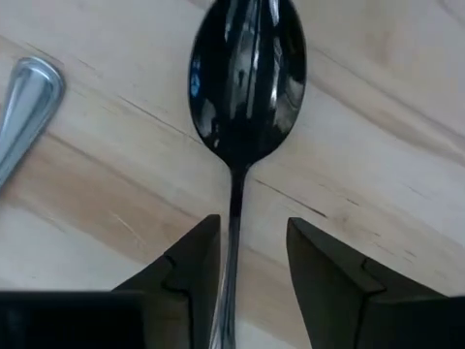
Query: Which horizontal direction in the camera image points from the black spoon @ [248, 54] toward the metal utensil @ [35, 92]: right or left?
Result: left
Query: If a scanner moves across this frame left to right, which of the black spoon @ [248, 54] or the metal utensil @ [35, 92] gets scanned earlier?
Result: the metal utensil
